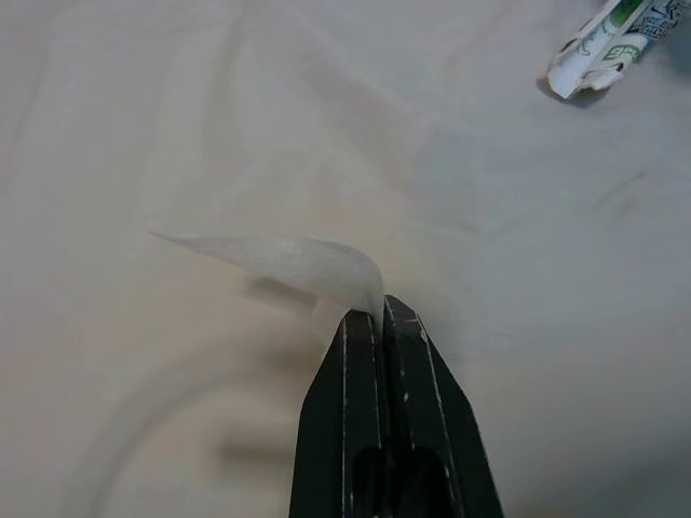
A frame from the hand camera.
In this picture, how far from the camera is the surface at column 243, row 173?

8.7 inches

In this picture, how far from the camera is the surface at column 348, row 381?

2.9 inches

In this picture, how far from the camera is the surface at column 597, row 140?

7.3 inches

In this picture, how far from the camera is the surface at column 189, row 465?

6.4 inches

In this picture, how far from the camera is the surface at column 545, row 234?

6.8 inches

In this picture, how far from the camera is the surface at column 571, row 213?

6.8 inches

